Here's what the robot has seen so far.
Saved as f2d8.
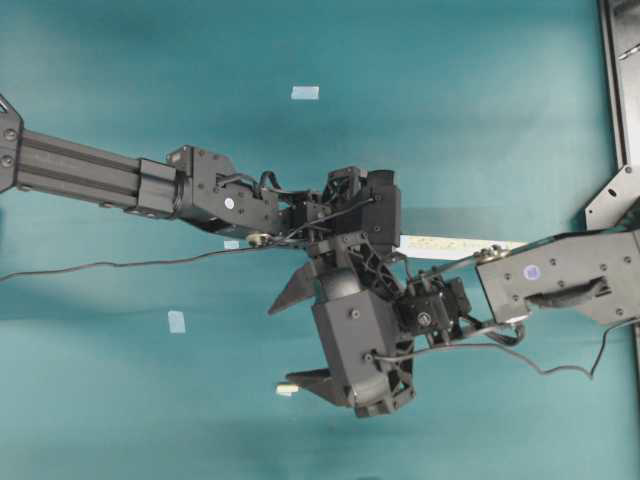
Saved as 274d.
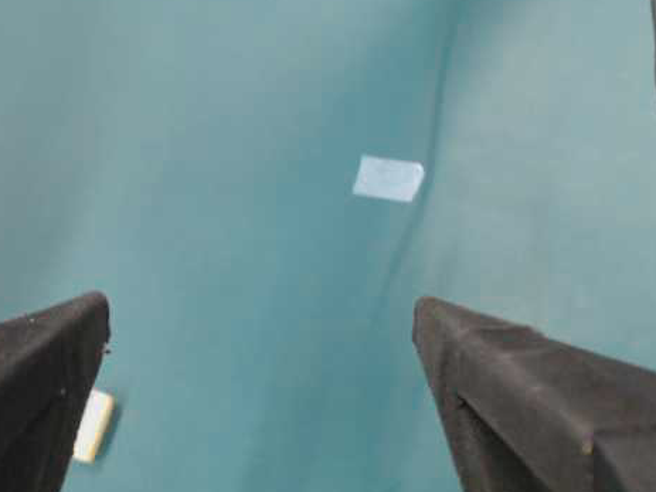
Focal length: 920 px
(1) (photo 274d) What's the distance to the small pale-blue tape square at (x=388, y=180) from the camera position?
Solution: Somewhere near 38.0cm.
